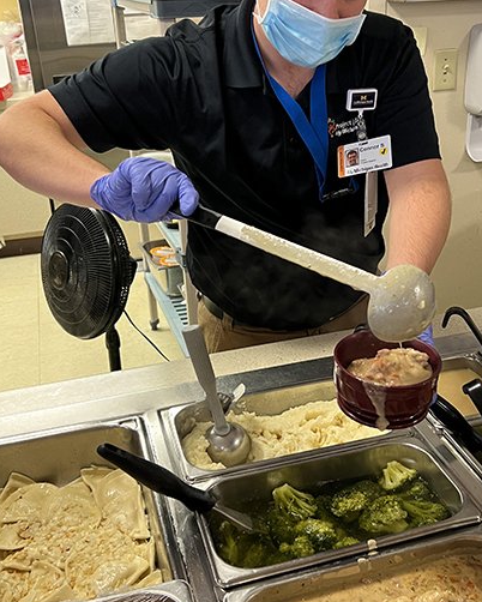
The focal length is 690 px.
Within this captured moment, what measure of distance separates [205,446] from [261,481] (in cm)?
14

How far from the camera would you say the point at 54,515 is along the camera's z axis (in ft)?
4.41

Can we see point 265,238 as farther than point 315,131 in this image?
No

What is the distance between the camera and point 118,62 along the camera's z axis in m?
1.59

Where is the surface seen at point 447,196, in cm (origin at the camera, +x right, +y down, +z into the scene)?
(51, -26, 165)

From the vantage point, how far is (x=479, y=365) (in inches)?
61.1

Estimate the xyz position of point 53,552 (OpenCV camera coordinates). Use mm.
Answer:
(-330, 442, 1264)

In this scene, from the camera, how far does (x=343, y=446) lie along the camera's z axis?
4.48 ft

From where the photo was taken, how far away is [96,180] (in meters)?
1.46

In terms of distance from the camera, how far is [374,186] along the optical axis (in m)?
1.74

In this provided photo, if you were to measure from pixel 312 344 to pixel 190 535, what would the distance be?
0.65m

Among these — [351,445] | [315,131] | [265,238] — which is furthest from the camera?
[315,131]

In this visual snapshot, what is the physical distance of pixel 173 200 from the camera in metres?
1.28

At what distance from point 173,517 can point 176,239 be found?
1.79 meters

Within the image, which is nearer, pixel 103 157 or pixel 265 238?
pixel 265 238

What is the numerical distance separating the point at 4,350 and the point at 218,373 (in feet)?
8.74

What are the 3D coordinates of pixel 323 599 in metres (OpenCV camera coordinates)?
(0.13, 0.47, 1.11)

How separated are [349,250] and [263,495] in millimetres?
737

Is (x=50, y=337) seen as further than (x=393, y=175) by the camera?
Yes

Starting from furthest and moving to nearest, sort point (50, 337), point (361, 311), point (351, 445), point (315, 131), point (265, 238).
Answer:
point (50, 337) → point (361, 311) → point (315, 131) → point (351, 445) → point (265, 238)

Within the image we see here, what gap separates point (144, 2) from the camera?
2.49 meters

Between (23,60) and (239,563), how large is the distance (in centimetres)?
446

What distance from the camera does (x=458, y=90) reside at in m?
2.54
